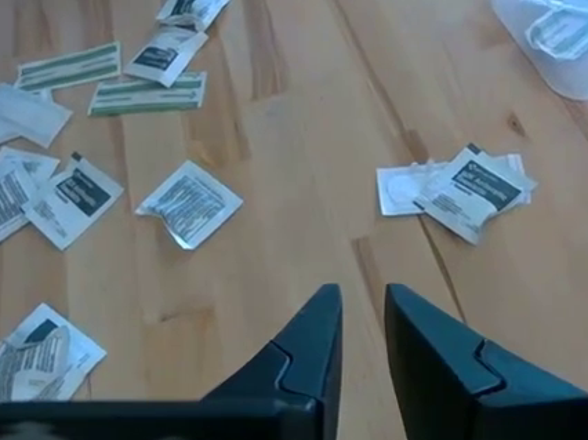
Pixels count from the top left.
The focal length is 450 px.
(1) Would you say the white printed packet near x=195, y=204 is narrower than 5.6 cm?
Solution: Yep
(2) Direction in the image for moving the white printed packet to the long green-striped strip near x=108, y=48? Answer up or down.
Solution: Up
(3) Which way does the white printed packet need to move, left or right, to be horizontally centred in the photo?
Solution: Right
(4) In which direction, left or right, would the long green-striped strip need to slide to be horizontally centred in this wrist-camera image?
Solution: Right
